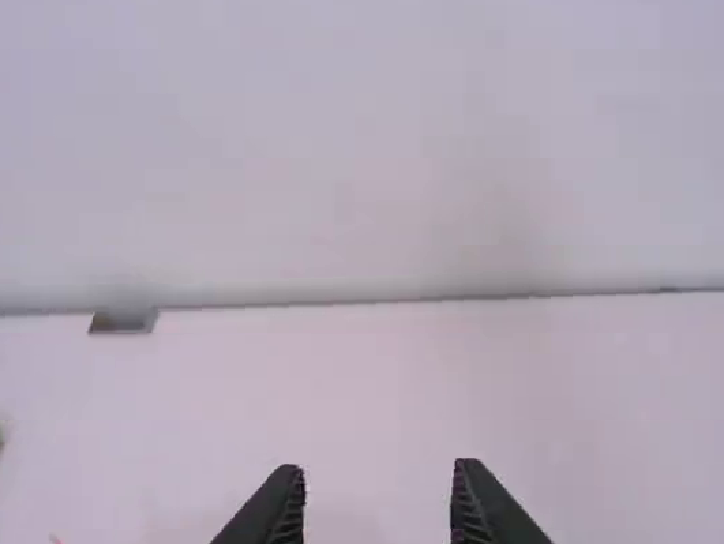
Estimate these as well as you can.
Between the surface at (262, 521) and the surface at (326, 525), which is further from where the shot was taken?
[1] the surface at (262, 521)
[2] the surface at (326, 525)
2
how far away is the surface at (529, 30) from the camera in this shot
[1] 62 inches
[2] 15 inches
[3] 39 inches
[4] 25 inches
2
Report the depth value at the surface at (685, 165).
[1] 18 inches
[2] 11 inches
1
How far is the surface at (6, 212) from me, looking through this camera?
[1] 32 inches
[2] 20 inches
2
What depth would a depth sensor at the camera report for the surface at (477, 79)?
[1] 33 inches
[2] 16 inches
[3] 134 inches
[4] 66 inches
2
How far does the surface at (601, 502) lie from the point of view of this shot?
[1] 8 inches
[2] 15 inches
2
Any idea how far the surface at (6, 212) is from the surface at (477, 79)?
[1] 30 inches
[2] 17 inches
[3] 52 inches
2
